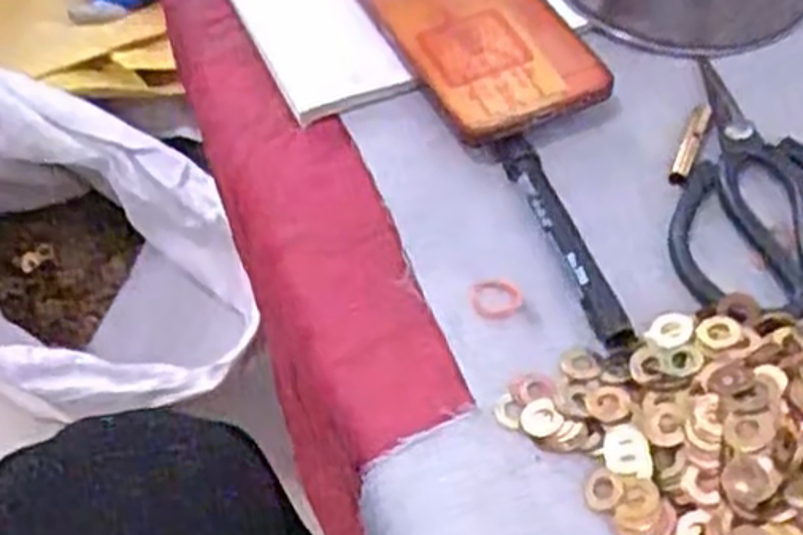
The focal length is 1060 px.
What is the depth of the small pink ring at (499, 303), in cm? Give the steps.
Edges: (469, 300), (524, 300)
True size ≈ 2.3 cm
Apparent size = 524 - 469 = 55 px
Distance = focal length * true size / apparent size = 1060 * 2.3 / 55 = 44.3 cm
